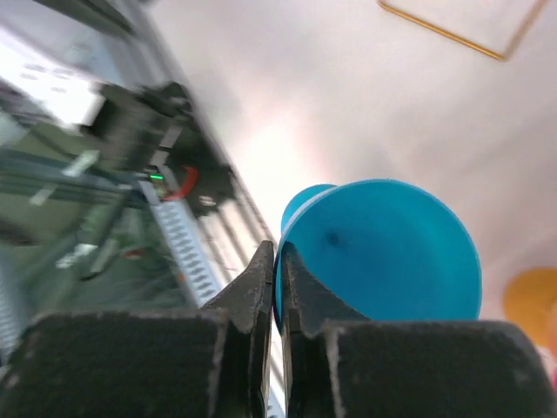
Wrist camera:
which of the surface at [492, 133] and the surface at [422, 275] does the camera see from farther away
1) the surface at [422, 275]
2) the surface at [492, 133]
2
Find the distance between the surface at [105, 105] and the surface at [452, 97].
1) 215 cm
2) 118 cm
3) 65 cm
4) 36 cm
4
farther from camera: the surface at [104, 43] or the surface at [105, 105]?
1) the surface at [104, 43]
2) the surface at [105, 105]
1
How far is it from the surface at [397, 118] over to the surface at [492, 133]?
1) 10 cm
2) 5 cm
1
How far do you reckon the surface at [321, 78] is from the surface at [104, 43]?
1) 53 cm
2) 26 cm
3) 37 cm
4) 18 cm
3
